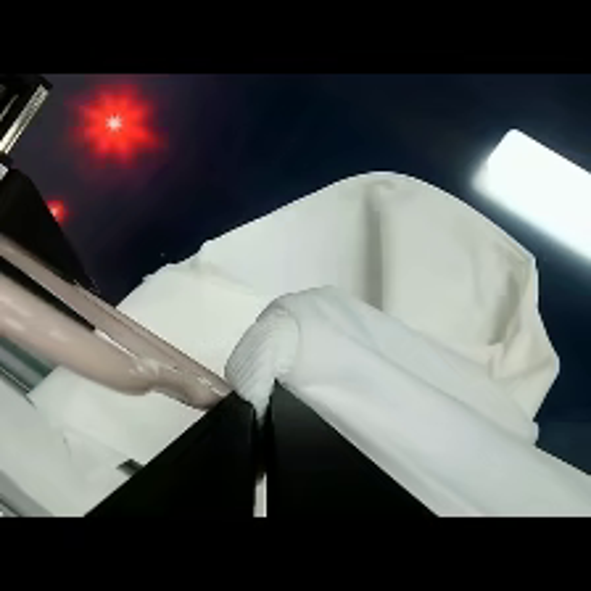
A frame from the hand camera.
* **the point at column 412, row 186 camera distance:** 464 millimeters
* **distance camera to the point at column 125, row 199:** 503 millimeters
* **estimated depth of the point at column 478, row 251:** 459 millimeters
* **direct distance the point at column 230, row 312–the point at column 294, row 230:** 83 millimeters
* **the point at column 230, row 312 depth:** 488 millimeters
